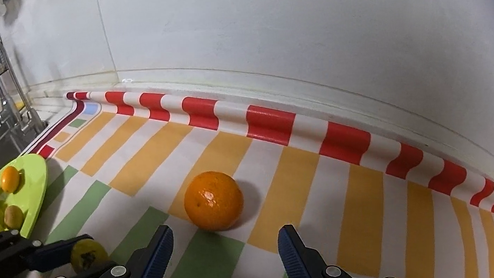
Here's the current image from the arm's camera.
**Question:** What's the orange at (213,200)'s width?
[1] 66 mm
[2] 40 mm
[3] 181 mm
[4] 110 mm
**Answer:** 2

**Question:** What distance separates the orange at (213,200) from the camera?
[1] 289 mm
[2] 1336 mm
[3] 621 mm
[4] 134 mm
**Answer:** 4

